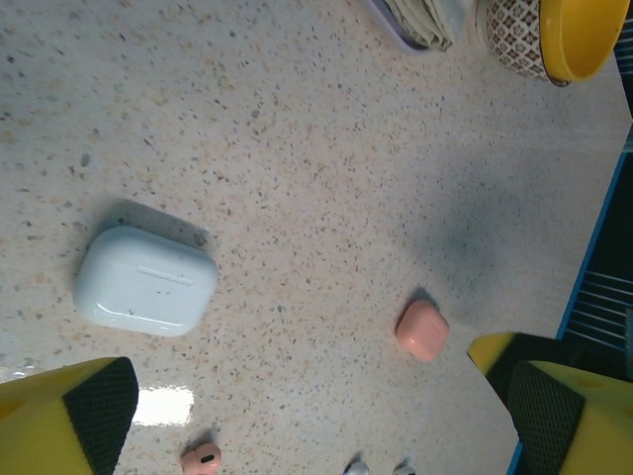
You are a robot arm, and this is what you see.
1. How far does the camera sit from the yellow bowl at x=574, y=35, in mm?
310
2. Need to know if the salmon-pink case at x=422, y=329 is further from the camera than point x=528, y=168.
no
3. how about the white case at x=144, y=281, is it farther than 100 millimeters from the camera
yes
4. Estimate the distance between the camera and point x=474, y=22. Report lengths in mm.
310
5. In this image, which is closer: point x=549, y=73 or point x=536, y=321?
point x=549, y=73
6. point x=629, y=125 vs point x=299, y=255, which is further away
point x=629, y=125
7. Could you work out the distance between the yellow bowl at x=574, y=35 and the white case at x=144, y=281, in mm?
367
